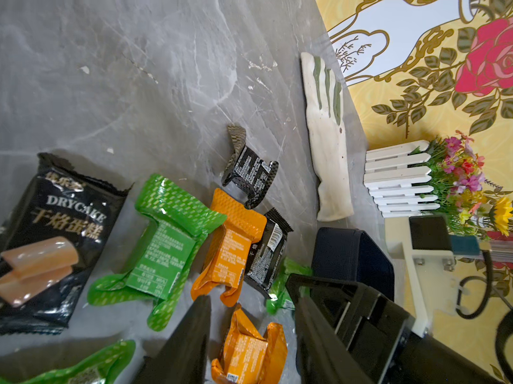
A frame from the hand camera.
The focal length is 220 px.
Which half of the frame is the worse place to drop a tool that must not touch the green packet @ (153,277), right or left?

Left

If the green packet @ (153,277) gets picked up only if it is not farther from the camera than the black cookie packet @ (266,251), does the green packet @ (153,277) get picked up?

Yes

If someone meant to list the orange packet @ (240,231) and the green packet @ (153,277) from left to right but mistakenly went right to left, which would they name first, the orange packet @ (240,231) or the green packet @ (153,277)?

The orange packet

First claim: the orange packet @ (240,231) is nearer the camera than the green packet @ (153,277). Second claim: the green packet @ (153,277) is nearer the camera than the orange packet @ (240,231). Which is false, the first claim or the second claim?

The first claim

